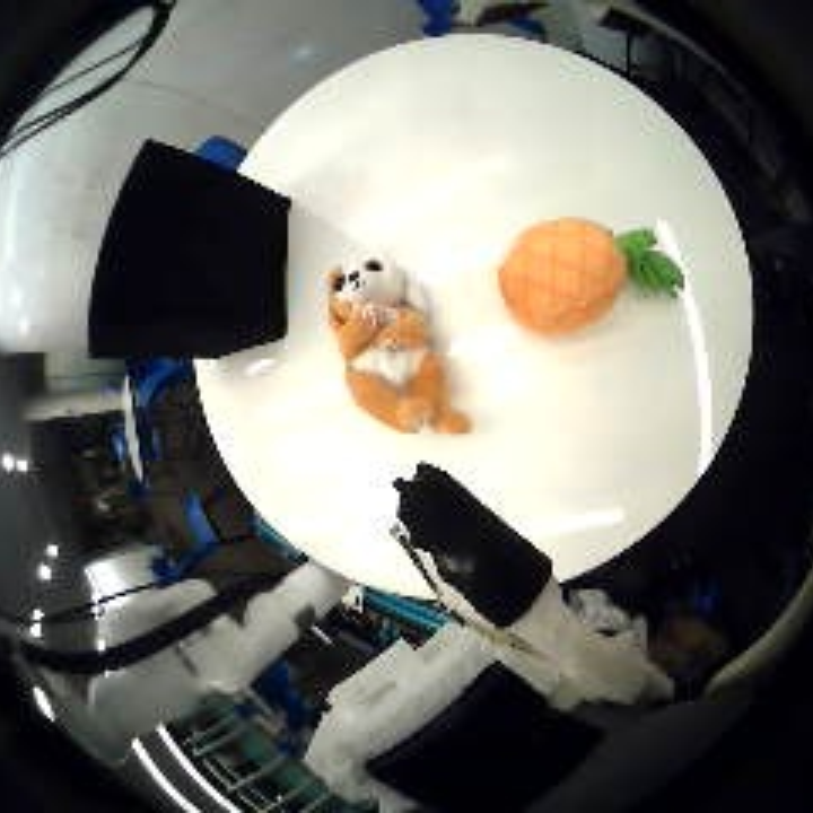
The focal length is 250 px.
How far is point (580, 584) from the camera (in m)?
0.717
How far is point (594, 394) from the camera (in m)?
0.193
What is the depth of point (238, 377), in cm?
47.6
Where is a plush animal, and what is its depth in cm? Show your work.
Location: (394, 374)
Edges: (345, 370), (428, 340)
Span in pixels = √((428 − 345)² + (370 − 340)²) = 88 px
Actual span ≈ 8.5 cm
Depth = focal length × actual span / span in pixels = 250 × 8.5 / 88 = 24.1 cm
